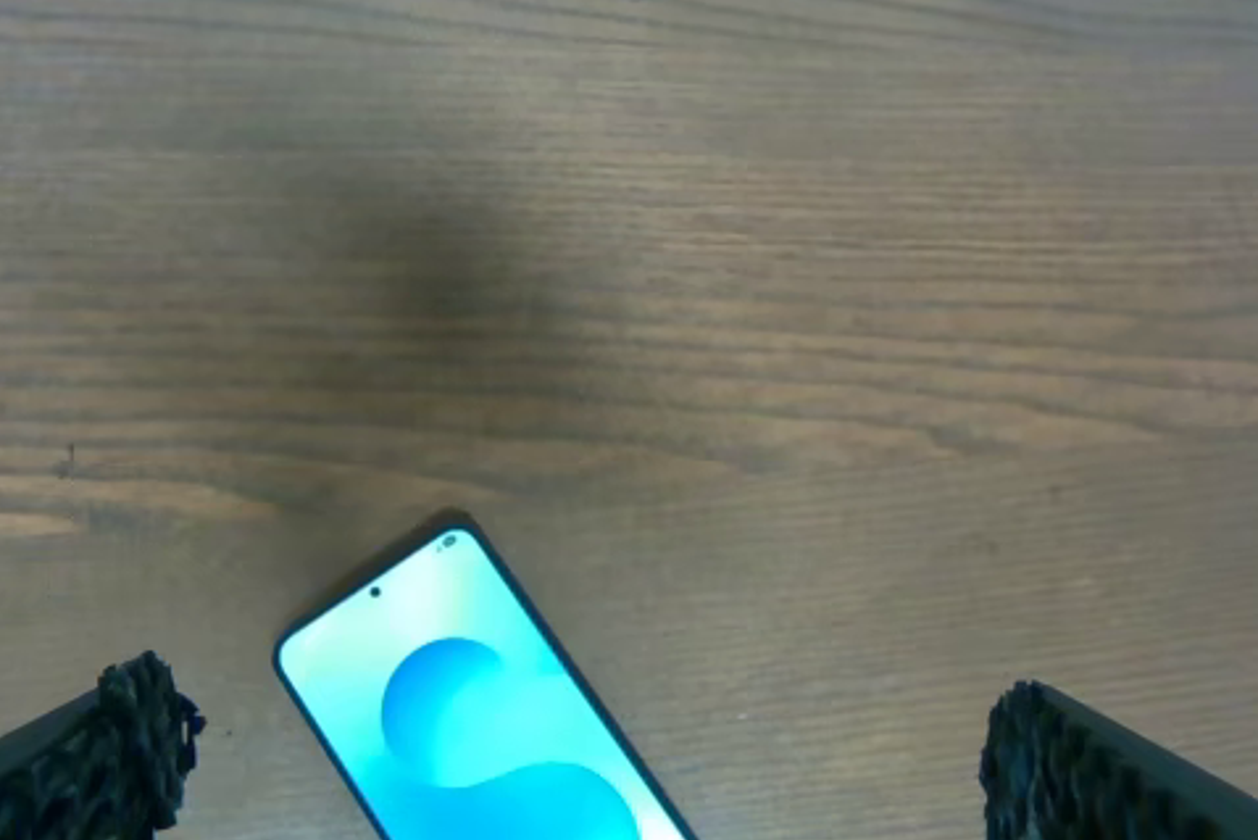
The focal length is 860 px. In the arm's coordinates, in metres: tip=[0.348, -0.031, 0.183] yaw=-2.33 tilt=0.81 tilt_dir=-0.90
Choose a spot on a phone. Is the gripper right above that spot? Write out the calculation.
Phone: at (517, 807)
Spot straight below the gripper: (488, 734)
Gap right in the picture: about 0.009 m
Gap up in the picture: about -0.021 m
Picture right, in the arm's axes = (cos(yaw), sin(yaw)) = (cos(-2.33), sin(-2.33)) = (-0.688, -0.725)
Picture up, in the arm's axes = (-sin(yaw), cos(yaw)) = (0.725, -0.688)
Move = gap right * picture right + gap up * picture up = 0.009 * (-0.688, -0.725) + (-0.021) * (0.725, -0.688) = (-0.021, 0.008) m
New position = tip + move = (0.348, -0.031) + (-0.021, 0.008) = (0.327, -0.023) m
Distance to move = sqrt((-0.021)^2 + 0.008^2) = 0.022 m
Lined up (within 0.02 m)? 0.022 >= 0.02, so no
